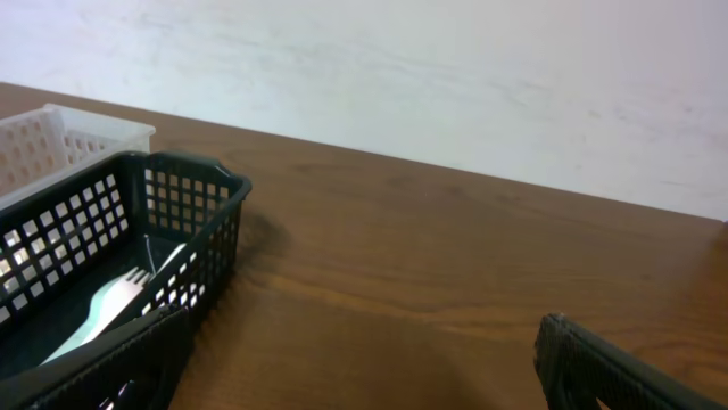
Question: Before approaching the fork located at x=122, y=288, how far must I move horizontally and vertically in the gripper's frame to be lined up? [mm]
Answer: left 185 mm, down 106 mm

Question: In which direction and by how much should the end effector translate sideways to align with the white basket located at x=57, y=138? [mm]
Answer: left 313 mm

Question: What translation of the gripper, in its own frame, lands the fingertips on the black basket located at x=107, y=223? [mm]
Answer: left 217 mm, down 74 mm, forward 203 mm

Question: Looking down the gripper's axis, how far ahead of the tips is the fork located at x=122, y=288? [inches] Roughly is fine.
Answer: around 6 in

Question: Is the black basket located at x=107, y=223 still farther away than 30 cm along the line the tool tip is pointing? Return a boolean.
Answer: false

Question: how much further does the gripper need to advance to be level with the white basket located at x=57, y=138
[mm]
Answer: around 294 mm

